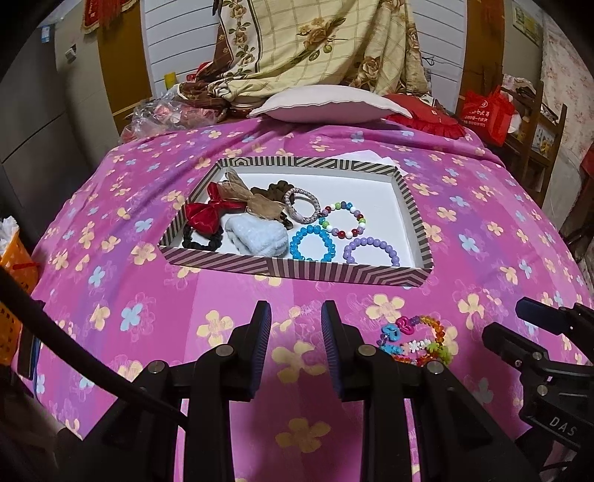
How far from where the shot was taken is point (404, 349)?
0.186m

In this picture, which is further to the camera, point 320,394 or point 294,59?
point 294,59

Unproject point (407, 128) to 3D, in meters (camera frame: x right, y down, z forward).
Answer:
(0.337, -0.368, 0.570)

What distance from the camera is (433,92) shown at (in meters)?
0.877

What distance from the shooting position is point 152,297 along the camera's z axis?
241mm

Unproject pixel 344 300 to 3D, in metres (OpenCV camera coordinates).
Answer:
(0.051, 0.056, 0.237)

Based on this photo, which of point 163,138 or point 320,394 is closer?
point 320,394

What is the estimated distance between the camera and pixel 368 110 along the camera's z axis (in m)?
0.501

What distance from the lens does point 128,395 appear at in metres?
0.037

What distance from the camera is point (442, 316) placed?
21.5cm

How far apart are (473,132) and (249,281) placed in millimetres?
959

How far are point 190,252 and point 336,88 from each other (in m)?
0.567

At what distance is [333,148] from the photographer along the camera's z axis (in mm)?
490

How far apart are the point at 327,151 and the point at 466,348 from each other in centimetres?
45.5

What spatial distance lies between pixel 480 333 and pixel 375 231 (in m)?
0.200

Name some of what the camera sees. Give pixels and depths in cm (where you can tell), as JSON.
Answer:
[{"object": "folded floral quilt", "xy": [316, 45]}, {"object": "pink-white pillow", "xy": [327, 104], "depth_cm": 47.4}, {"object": "multicoloured bead bracelet", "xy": [343, 220]}, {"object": "pale blue fluffy scrunchie", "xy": [256, 235], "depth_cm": 24.0}, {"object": "striped shallow box", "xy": [297, 270], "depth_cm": 24.0}, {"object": "red bow", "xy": [202, 217], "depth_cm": 29.5}]

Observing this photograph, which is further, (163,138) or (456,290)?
(163,138)

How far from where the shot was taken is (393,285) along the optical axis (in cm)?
24.6
